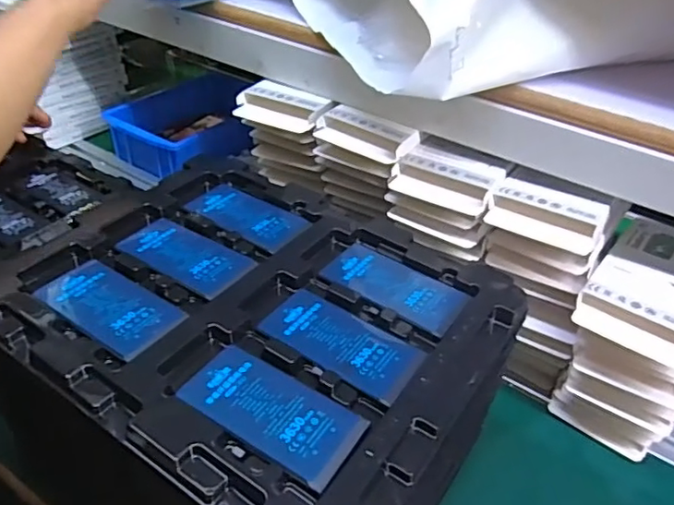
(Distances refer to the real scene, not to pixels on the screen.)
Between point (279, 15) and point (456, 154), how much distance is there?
8.01 inches

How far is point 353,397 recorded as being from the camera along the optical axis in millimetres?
289

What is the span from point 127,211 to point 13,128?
100 mm

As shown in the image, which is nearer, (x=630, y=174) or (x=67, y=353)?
(x=67, y=353)

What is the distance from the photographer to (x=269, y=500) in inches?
9.38

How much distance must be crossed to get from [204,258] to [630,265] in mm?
316

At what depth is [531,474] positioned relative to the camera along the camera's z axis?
1.417 ft

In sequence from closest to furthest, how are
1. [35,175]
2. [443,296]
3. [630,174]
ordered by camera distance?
[443,296], [630,174], [35,175]

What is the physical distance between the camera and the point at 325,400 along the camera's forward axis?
28.6 centimetres

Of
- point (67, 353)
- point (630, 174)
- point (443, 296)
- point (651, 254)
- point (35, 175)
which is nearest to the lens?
point (67, 353)

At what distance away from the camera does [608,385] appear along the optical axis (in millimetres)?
421

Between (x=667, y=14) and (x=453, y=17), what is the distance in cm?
22.1

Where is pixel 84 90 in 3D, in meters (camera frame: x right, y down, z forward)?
(-0.340, -0.219, 0.770)

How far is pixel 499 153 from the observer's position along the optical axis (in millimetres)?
457

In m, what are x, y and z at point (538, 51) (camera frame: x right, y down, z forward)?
(0.145, -0.145, 0.413)

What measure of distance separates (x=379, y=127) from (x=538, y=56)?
5.16 inches

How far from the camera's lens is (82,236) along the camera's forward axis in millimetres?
375

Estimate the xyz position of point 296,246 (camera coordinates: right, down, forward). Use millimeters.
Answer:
(-27, -4, 378)

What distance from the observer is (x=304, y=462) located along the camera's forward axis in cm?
25.7

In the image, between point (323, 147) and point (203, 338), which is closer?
point (203, 338)

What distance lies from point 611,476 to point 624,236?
0.189 m

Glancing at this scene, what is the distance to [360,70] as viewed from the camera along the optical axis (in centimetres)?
43.5

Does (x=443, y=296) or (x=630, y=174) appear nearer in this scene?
(x=443, y=296)
